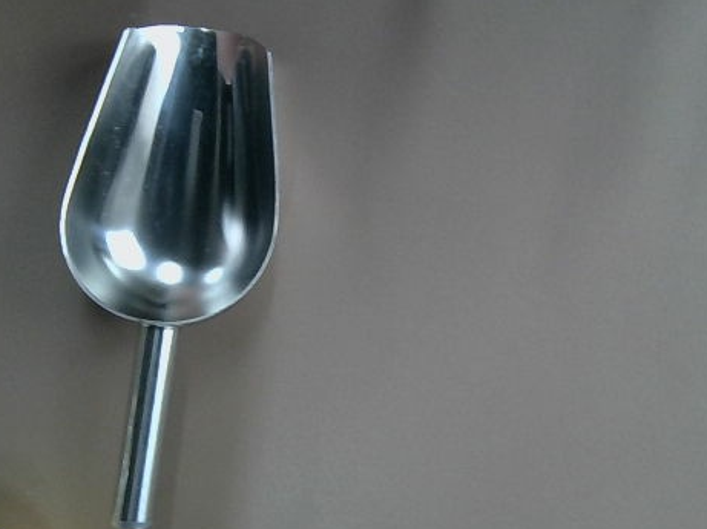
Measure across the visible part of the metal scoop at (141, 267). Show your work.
Real span ≈ 8.2 cm
Edge pixels: (61, 241), (237, 300)
Span in the image = √((237 - 61)² + (300 - 241)²) = 186 px
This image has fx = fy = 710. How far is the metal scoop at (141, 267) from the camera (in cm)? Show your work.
Depth = focal length × real span / span in the image = 710 × 8.2 / 186 = 31.3 cm
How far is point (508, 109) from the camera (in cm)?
35.3
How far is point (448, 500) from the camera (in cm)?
37.8
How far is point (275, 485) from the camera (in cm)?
37.6
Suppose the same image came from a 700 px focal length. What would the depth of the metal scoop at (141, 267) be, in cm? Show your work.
Depth = focal length × real span / span in the image = 700 × 8.2 / 186 = 30.9 cm
